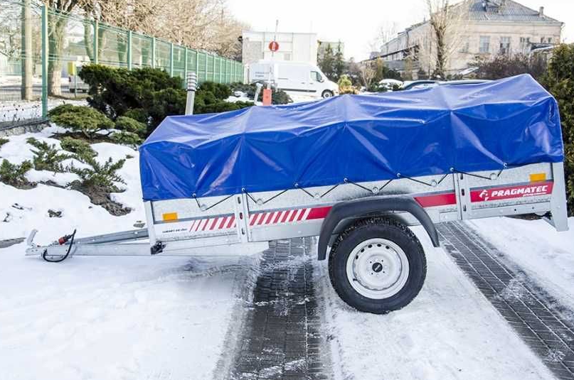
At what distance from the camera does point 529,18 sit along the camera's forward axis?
74.2m

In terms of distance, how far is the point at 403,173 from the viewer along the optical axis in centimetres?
585

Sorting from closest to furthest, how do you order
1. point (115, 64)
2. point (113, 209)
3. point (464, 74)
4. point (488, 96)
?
1. point (488, 96)
2. point (113, 209)
3. point (115, 64)
4. point (464, 74)

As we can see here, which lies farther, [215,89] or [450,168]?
[215,89]

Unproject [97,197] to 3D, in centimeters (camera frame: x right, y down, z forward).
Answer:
(-298, 11, 977)

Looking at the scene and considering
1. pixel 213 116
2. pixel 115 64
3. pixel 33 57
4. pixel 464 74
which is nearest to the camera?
pixel 213 116

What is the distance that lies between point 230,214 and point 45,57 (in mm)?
10096

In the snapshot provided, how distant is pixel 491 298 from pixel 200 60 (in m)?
29.9

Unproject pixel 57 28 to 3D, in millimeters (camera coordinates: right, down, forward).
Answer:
(-5590, -3942, 15166)

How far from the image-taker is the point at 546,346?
5123 millimetres

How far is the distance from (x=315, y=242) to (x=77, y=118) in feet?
20.9

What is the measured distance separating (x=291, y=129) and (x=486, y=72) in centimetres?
3166

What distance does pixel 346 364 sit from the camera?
15.6 ft

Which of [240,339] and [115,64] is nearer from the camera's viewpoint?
[240,339]

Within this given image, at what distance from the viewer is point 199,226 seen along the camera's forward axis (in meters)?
6.05

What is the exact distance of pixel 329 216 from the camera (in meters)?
5.77

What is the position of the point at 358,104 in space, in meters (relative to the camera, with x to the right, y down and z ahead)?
(0.76, -0.91, 6.55)

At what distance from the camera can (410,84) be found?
1311 inches

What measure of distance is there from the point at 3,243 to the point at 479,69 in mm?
36098

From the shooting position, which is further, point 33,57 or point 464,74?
point 464,74

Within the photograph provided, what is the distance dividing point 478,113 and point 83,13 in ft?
79.0

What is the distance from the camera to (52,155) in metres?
10.1

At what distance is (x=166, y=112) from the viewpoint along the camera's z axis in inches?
599
